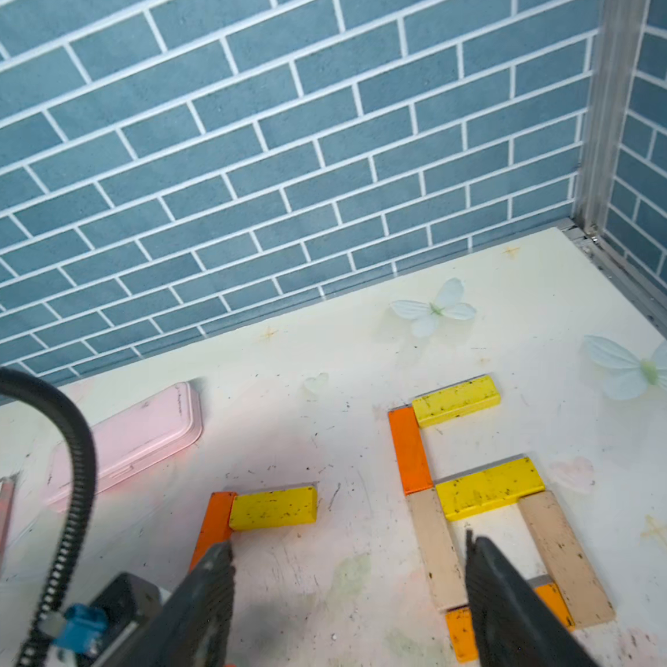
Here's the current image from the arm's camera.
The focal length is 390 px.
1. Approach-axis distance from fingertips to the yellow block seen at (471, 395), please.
29.0cm from the fingertips.
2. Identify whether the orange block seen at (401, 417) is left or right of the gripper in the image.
Right!
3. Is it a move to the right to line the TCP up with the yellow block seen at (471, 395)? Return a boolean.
true
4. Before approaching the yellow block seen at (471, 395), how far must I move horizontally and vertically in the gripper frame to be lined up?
Move the gripper 14.0cm to the right and 15.9cm down.
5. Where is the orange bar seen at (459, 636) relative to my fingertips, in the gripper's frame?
The fingertips will meet the orange bar seen at (459, 636) after a gripper-frame move of 8.9cm to the right, 23.7cm down and 10.7cm forward.
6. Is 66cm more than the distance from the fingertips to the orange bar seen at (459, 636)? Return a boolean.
true
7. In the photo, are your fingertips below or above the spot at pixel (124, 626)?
The fingertips appear above the spot at pixel (124, 626) in the photo.
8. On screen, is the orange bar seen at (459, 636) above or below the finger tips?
The orange bar seen at (459, 636) appears below the finger tips in the 2D image.
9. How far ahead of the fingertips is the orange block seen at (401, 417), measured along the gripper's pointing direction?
Approximately 28.6cm.
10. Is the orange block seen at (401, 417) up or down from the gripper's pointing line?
For pointing at the orange block seen at (401, 417), the required vertical shift in the gripper frame is down.
